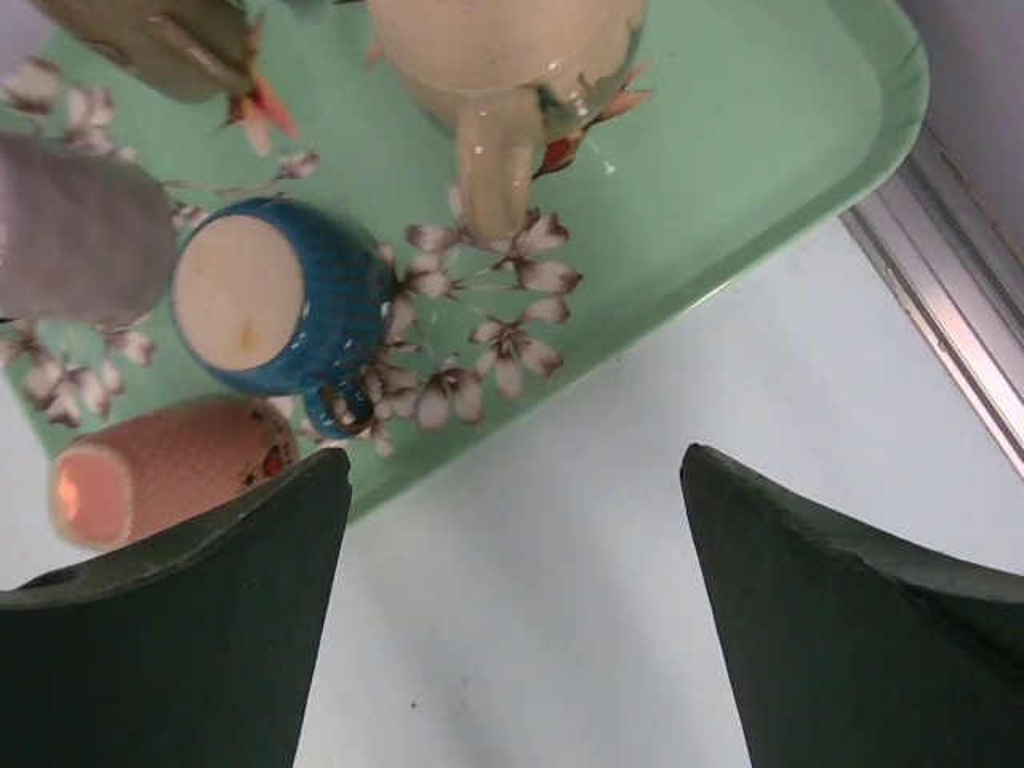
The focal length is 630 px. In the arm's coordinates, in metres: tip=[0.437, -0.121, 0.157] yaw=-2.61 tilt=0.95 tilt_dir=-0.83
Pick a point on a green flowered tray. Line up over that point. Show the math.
Green flowered tray: at (770, 210)
Where the gripper would land: (605, 432)
Error right in the image: about 0.070 m
Error up in the image: about 0.091 m
Image right, in the arm's axes = (cos(yaw), sin(yaw)) = (cos(-2.61), sin(-2.61)) = (-0.862, -0.507)
Image up, in the arm's axes = (-sin(yaw), cos(yaw)) = (0.507, -0.862)
Move = error right * image right + error up * image up = 0.070 * (-0.862, -0.507) + 0.091 * (0.507, -0.862) = (-0.014, -0.114) m
New position = tip + move = (0.437, -0.121) + (-0.014, -0.114) = (0.423, -0.235) m
Length of the move = sqrt((-0.014)^2 + (-0.114)^2) = 0.115 m
Lined up before the move (within 0.02 m)? 0.115 >= 0.02, so no
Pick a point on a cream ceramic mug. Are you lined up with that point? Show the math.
Cream ceramic mug: at (480, 50)
Where the gripper would land: (605, 432)
Error right in the image: about -0.022 m
Error up in the image: about 0.126 m
Image right, in the arm's axes = (cos(yaw), sin(yaw)) = (cos(-2.61), sin(-2.61)) = (-0.862, -0.507)
Image up, in the arm's axes = (-sin(yaw), cos(yaw)) = (0.507, -0.862)
Move = error right * image right + error up * image up = -0.022 * (-0.862, -0.507) + 0.126 * (0.507, -0.862) = (0.083, -0.097) m
New position = tip + move = (0.437, -0.121) + (0.083, -0.097) = (0.520, -0.218) m
Length of the move = sqrt(0.083^2 + (-0.097)^2) = 0.128 m
Lined up (within 0.02 m)? 0.128 >= 0.02, so no
